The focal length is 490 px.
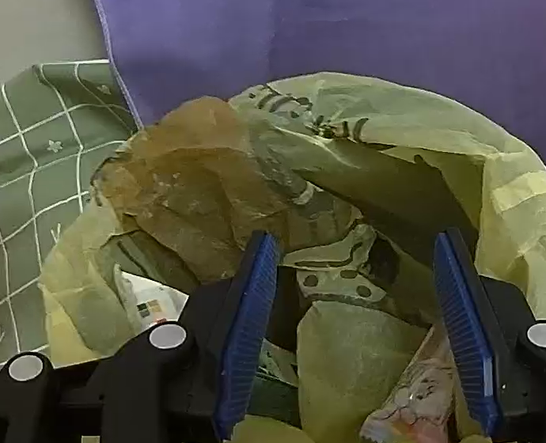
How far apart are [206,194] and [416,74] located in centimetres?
15.2

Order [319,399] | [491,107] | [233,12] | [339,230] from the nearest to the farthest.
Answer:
[319,399] → [339,230] → [233,12] → [491,107]

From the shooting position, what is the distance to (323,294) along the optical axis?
0.223 meters

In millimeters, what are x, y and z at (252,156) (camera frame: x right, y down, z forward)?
(-10, -29, 219)

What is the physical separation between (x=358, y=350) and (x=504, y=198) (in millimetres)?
99

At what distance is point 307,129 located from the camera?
0.209m

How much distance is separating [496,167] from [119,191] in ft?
0.576

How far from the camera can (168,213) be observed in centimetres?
23.9

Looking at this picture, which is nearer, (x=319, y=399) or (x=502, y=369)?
(x=502, y=369)

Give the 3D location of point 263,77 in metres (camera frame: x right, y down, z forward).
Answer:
(-0.006, -0.082, 0.272)

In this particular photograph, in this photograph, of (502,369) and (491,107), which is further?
(491,107)

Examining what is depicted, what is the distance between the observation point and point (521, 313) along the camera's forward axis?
89 millimetres

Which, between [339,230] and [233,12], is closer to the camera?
[339,230]

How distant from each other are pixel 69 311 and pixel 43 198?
0.181 meters

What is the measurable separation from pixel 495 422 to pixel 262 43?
9.47 inches

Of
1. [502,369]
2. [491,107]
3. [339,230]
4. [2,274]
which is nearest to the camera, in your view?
[502,369]

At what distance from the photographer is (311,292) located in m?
0.223

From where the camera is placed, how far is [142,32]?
287 mm

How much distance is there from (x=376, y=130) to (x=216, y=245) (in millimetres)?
101

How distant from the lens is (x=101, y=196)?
0.239 m

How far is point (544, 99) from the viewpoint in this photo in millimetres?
320

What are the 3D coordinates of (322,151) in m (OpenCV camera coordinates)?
(0.021, -0.030, 0.206)

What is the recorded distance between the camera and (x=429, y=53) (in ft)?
0.916
